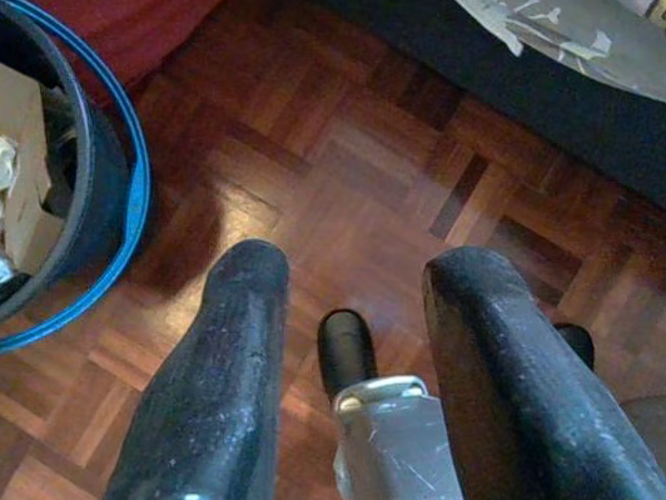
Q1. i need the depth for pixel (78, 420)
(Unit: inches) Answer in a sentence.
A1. The distance between the lens and pixel (78, 420) is 25.6 inches.

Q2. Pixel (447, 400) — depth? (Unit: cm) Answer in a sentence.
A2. The z-distance from the camera to pixel (447, 400) is 9.3 centimetres.

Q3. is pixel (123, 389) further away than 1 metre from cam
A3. No

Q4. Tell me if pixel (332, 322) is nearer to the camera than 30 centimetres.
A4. No

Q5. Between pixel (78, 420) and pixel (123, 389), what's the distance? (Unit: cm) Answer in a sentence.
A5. Measured point to point, pixel (78, 420) and pixel (123, 389) are 7.1 centimetres apart.

